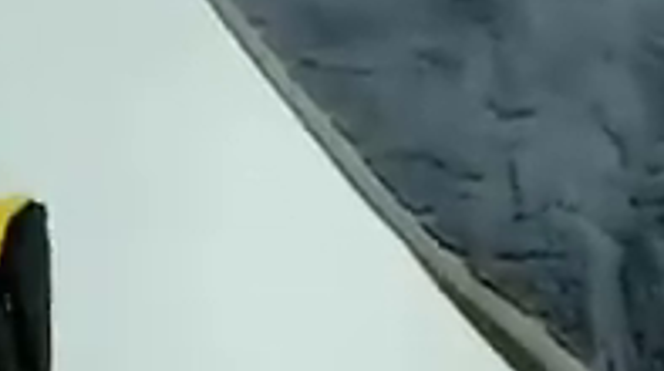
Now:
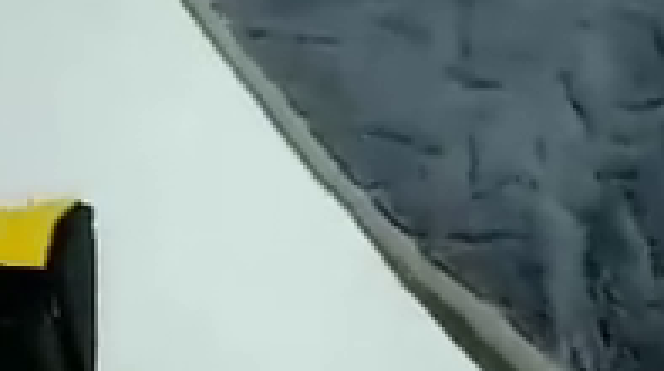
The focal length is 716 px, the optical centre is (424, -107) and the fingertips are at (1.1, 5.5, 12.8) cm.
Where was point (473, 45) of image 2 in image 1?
[508, 77]
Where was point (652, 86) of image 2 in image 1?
out of view
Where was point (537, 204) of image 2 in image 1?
[576, 226]
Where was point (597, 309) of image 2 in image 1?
[632, 323]
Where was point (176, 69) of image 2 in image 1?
[226, 99]
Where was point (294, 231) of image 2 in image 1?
[345, 249]
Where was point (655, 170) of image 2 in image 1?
out of view
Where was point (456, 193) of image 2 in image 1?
[499, 216]
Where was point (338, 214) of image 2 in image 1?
[386, 235]
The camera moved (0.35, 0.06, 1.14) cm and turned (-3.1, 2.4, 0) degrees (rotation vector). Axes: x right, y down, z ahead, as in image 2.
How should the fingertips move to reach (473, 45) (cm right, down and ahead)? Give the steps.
In image 1: (508, 77)
Lens distortion: small
Without the rotation = (508, 77) rotated by (3.1, -2.4, 0) degrees = (477, 36)
Disparity in y = 36 - 45 = -9 px, too small to triangulate
Depth: about 21.3 cm
Right of the camera = (x - centre x) * depth / focal length = (473 - 424) * 21.3 / 716 = 1.5 cm
Down from the camera = (y - centre y) * depth / focal length = (45 - (-107)) * 21.3 / 716 = 4.5 cm
Offset = (right, down, depth) - fingertips = (1.5, 4.5, 21.3) - (1.1, 5.5, 12.8) = (0.4, -1.0, 8.5) cm
Between the fingers? no
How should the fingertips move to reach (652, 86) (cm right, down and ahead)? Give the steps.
In image 1: out of view, so can't triangulate
Depth: about 20.1 cm
Right of the camera: about 6.8 cm
Down from the camera: about 5.8 cm
Offset = (right, down, depth) - fingertips = (6.8, 5.8, 20.1) - (1.1, 5.5, 12.8) = (5.7, 0.3, 7.3) cm
Between the fingers? no
